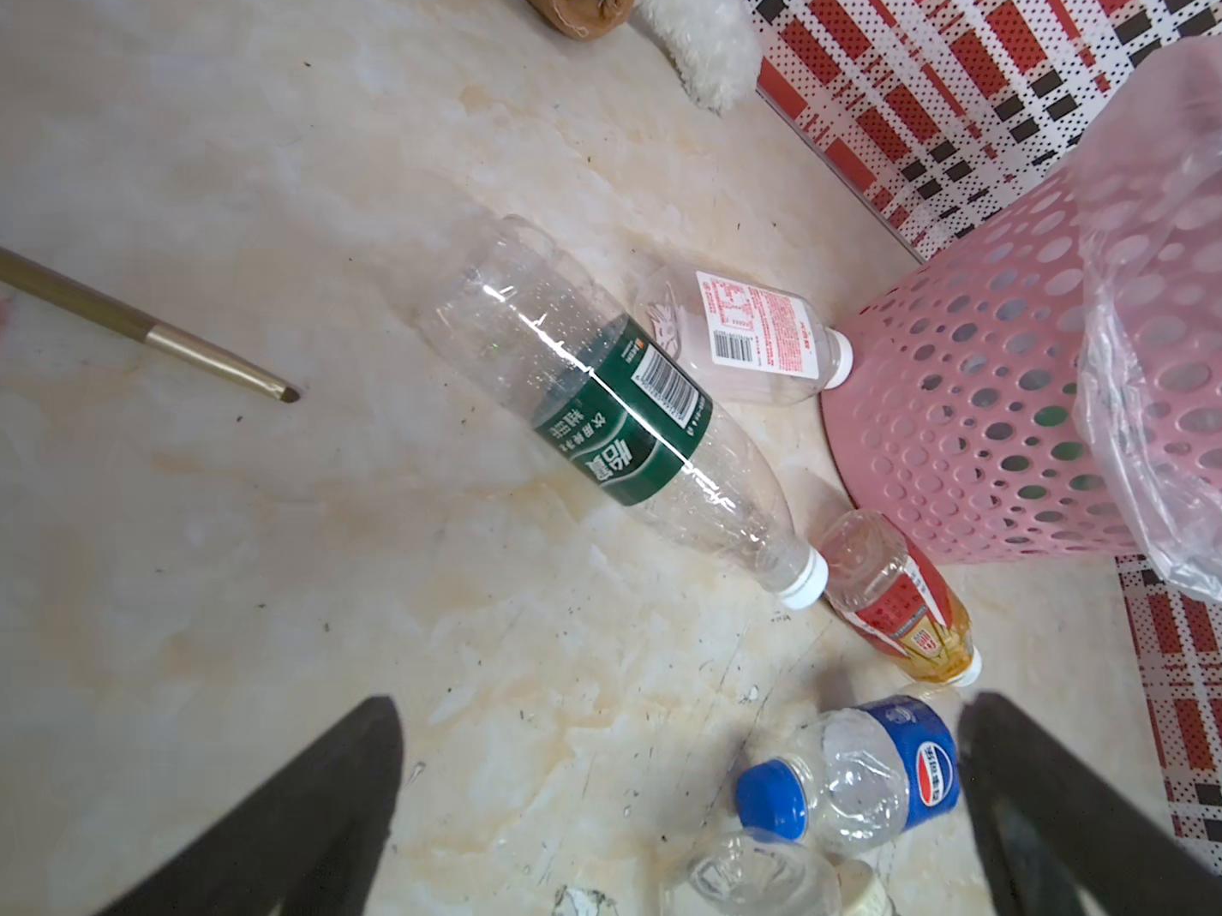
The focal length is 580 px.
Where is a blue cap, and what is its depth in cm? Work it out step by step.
Position in the image: (770, 800)
Opposite edges: (737, 807), (804, 796)
Span in pixels = √((804 − 737)² + (807 − 796)²) = 68 px
Physical span ≈ 3.1 cm
Depth = focal length × physical span / span in pixels = 580 × 3.1 / 68 = 26.4 cm
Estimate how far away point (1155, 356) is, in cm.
25.9
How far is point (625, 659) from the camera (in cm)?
26.3
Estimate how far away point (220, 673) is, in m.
0.18
